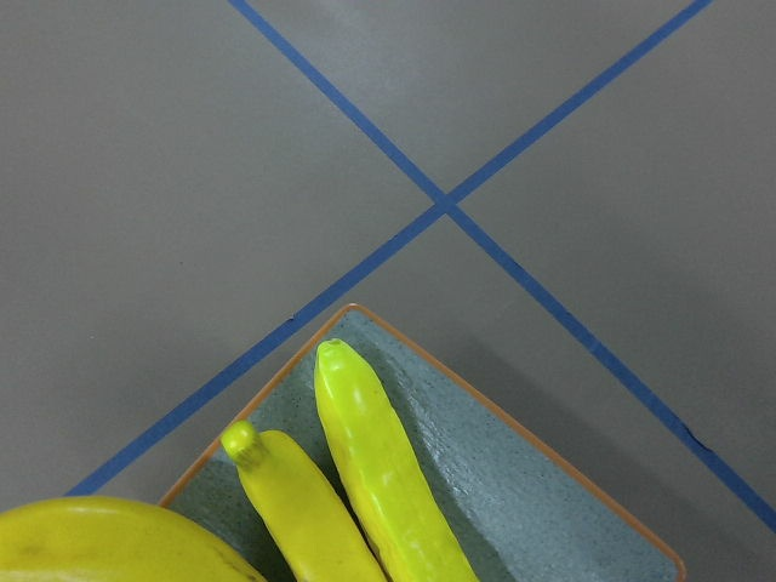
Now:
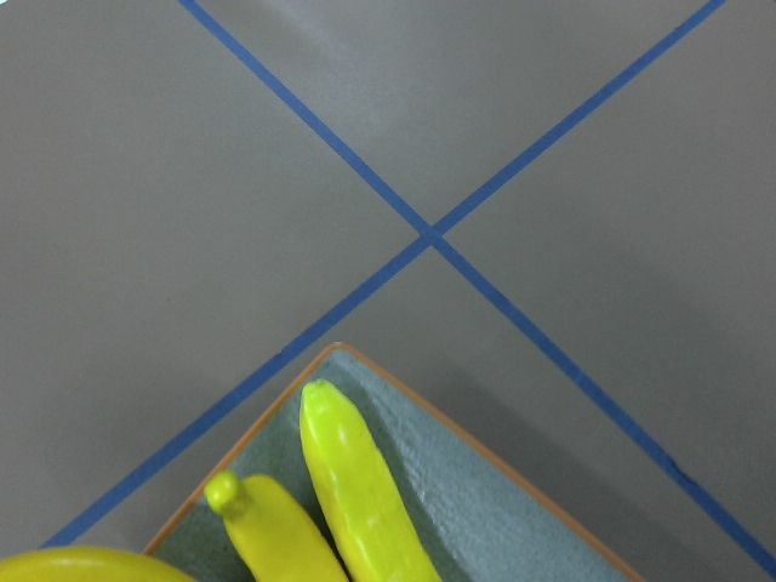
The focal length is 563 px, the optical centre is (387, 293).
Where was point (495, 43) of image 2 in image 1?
out of view
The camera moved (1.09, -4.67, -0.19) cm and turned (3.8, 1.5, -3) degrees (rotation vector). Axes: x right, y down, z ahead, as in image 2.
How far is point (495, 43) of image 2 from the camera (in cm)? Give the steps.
Match in image 1: out of view, so can't triangulate
Depth ≈ 46.9 cm
